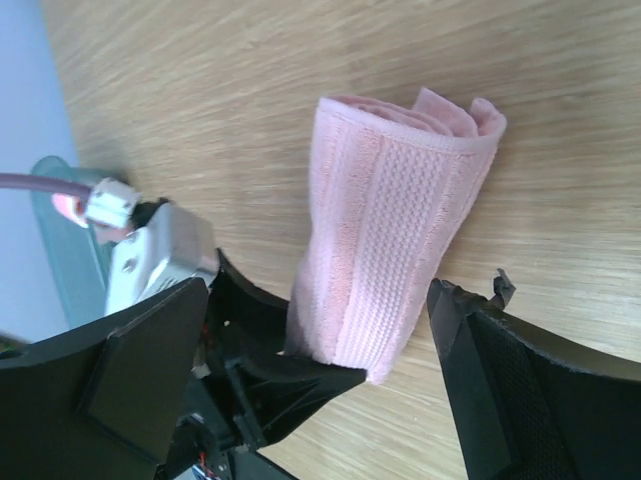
camera to the surface at (593,164) distance pls
about 189 mm
Is the surface at (552,272) nearer the camera than the surface at (147,124), or is it the reverse?
the surface at (552,272)
What's the distance to the surface at (376,256) from the camera position?
about 203 mm
